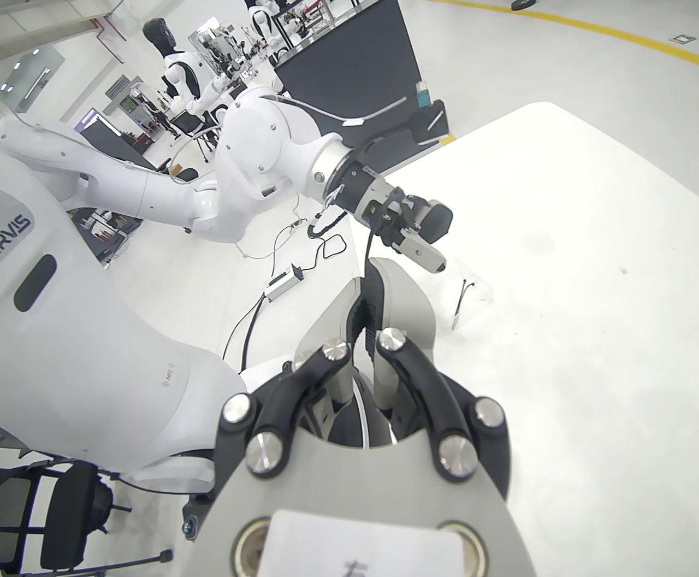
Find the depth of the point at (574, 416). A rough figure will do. Around 32 cm.
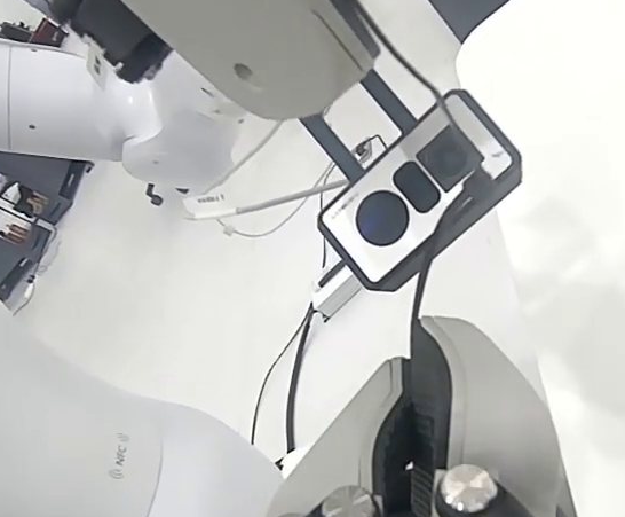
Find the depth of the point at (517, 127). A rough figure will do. Around 56 cm.
